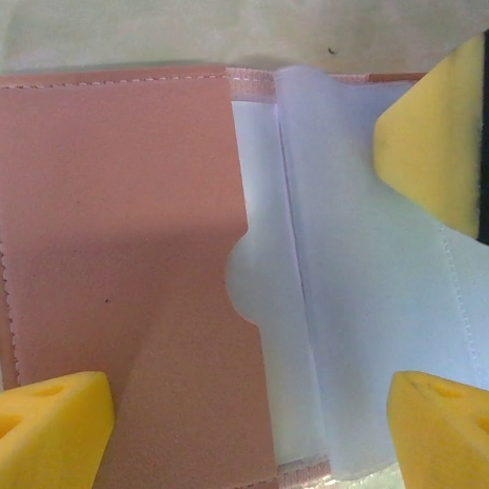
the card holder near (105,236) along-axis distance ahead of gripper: 1.8cm
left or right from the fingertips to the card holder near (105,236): left
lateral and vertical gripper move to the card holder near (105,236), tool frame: left 3.4cm; up 2.3cm
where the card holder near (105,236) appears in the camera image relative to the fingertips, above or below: above
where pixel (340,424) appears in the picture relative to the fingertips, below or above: below
